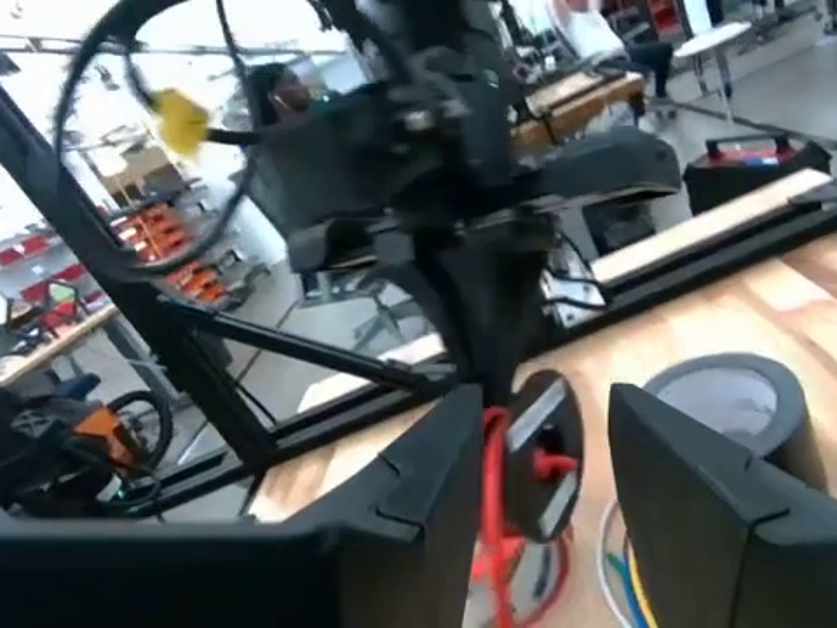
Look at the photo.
I'm the arm. In my wrist camera, how far is the spool near (532,457) above or below where I'm pointing? In inches, please. Return JSON. Positive means down. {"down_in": 2.7}
How far ahead, along the approach direction, is the spool near (532,457) from the gripper fingers? In inches, please. Return JSON. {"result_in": 3.1}
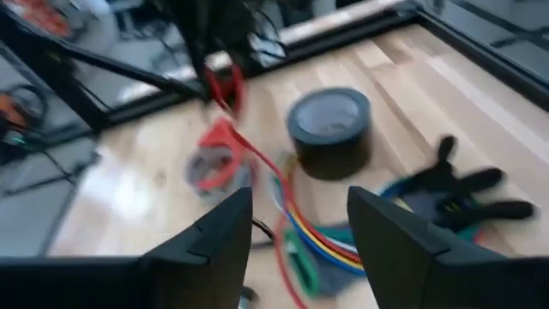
How far ahead, along the approach direction, is the grey tape near (329,129) from the gripper fingers? In inches, please. Return JSON. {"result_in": 8.7}
